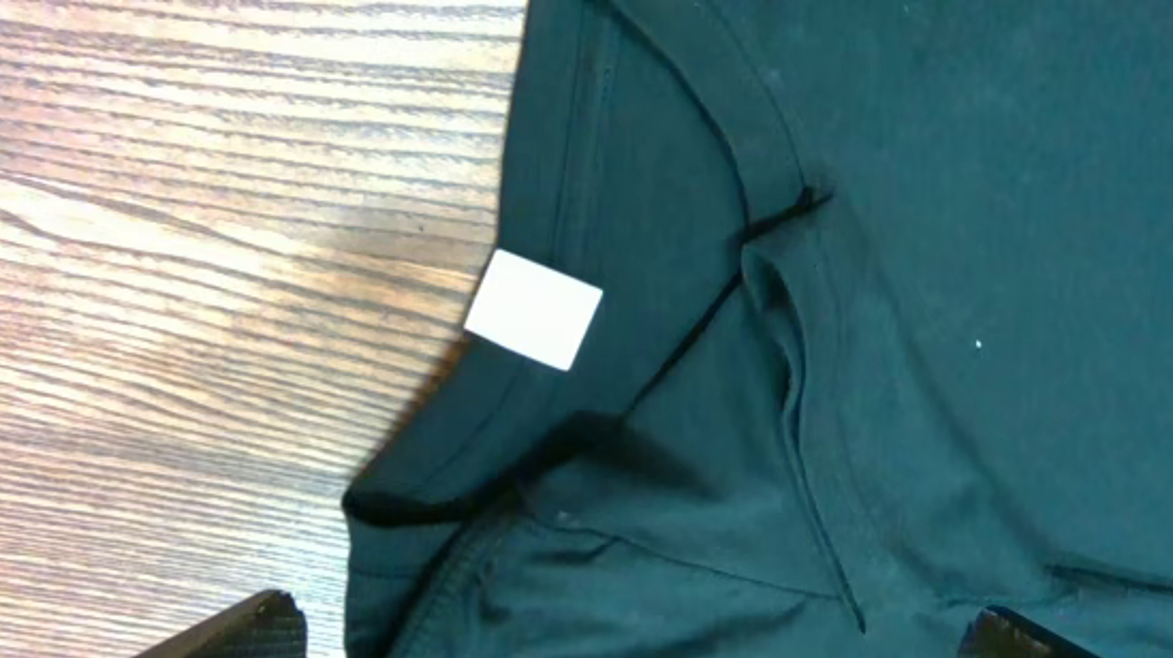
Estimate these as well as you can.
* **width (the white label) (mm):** 35
